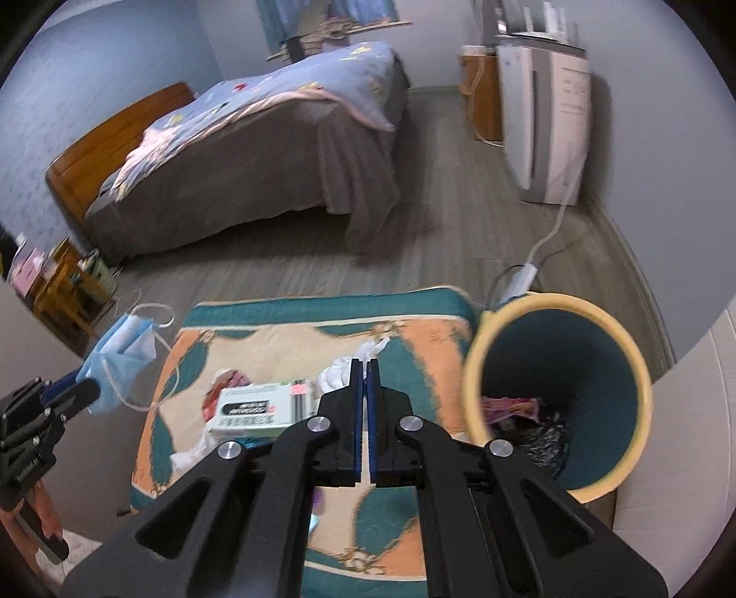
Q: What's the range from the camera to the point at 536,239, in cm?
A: Its depth is about 73.6 centimeters.
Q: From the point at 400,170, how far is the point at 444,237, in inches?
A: Approximately 20.8 inches.
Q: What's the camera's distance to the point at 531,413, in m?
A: About 0.388 meters.
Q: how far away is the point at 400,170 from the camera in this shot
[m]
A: Somewhere near 1.169 meters.
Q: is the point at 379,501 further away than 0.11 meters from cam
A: Yes.
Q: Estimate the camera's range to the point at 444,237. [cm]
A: The depth is 82.5 centimeters.
